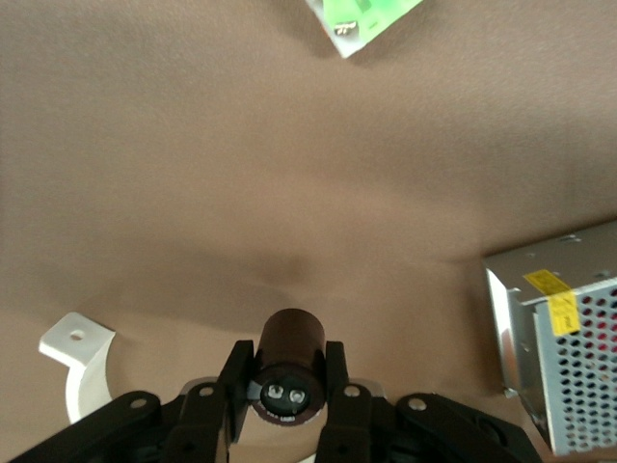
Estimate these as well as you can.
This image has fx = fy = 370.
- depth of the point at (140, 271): 18.6 centimetres
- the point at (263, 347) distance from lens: 15.2 centimetres
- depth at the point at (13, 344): 20.5 centimetres
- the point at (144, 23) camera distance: 14.2 centimetres
